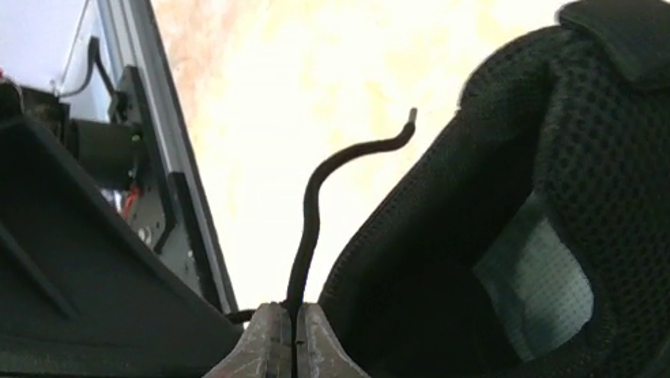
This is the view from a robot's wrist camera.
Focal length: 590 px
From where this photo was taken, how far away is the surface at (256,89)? ~39.6 cm.
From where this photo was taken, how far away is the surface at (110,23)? ~65.2 cm.
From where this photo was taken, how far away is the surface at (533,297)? ~16.6 cm.
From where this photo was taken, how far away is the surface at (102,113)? ~65.7 cm.
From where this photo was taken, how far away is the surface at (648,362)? ~9.8 cm.
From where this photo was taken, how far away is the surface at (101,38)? ~68.0 cm.
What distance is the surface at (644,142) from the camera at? ~8.6 cm.
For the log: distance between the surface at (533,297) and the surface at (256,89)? ~27.2 cm.
